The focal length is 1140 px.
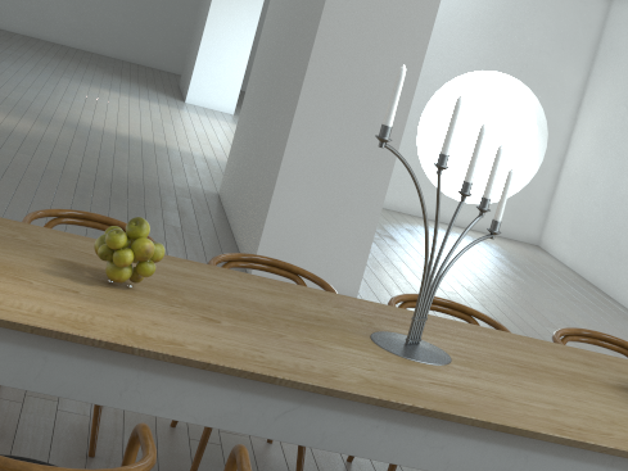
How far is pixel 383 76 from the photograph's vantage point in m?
7.05

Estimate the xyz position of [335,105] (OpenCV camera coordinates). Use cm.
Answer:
(14, -81, 705)

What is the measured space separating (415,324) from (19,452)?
148 cm

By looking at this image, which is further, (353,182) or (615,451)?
(353,182)

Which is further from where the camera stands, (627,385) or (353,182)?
(353,182)

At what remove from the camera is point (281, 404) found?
10.2 feet

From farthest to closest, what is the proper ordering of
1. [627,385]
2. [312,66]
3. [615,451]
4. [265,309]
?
[312,66] > [627,385] > [265,309] > [615,451]

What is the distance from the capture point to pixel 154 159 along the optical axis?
1057 centimetres

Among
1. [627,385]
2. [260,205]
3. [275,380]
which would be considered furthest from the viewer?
[260,205]

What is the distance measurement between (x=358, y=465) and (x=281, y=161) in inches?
107

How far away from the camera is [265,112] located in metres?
8.24

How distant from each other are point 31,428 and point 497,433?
1.86m

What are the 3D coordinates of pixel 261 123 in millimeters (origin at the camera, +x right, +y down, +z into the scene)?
(-386, -818, 8295)

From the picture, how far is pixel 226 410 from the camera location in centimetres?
307

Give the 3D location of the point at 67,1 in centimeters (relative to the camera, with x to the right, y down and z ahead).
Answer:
(-422, -399, 1914)

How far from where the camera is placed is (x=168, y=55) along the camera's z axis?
19.6 metres

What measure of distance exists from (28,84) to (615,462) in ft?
36.5

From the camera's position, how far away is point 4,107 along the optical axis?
11.2 m

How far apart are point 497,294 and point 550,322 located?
584 mm

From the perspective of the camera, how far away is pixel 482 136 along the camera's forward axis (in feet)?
11.6

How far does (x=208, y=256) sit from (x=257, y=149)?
1040 mm

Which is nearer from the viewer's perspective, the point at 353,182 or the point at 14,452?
the point at 14,452

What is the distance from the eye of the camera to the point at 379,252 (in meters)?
9.21
